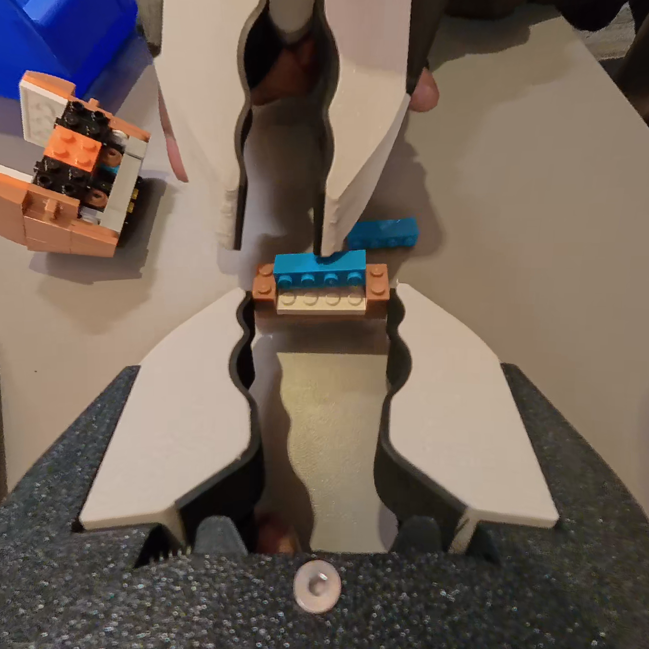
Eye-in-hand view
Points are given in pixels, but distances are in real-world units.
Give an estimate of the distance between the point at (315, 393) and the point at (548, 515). roughly 105mm
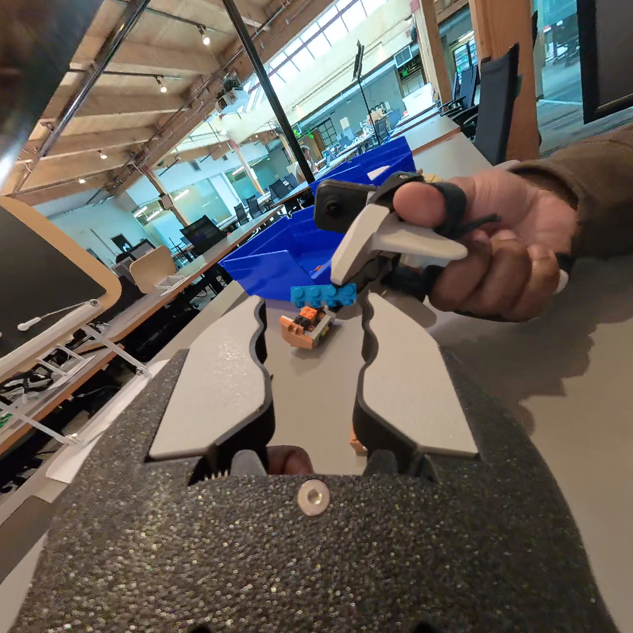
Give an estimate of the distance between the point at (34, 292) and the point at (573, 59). roughly 6048mm
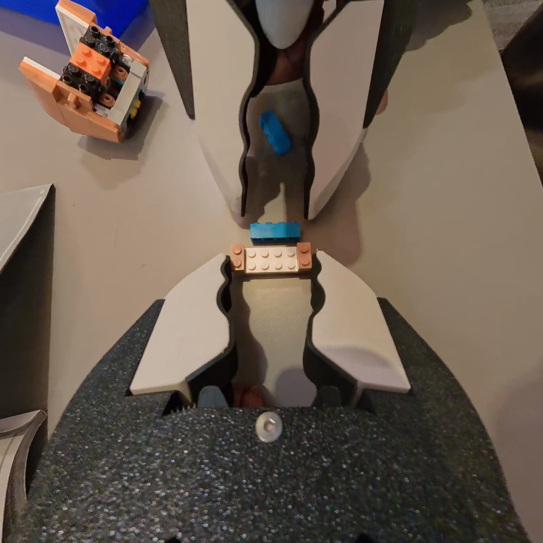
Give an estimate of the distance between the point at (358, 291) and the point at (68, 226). roughly 197mm
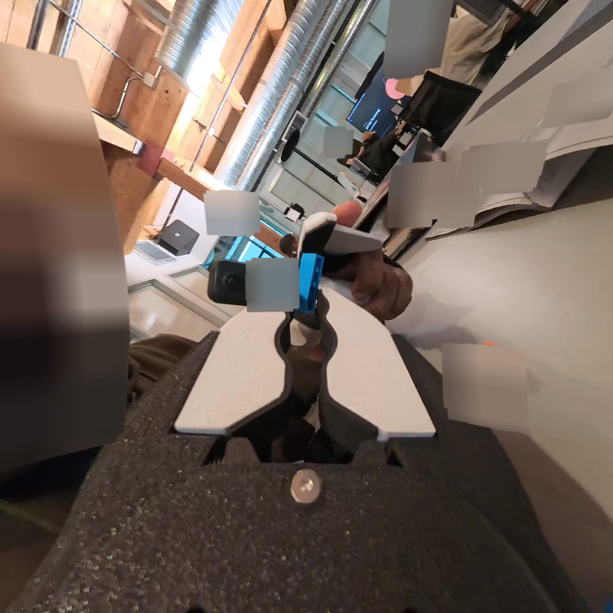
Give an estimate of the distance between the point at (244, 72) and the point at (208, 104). roughly 885mm
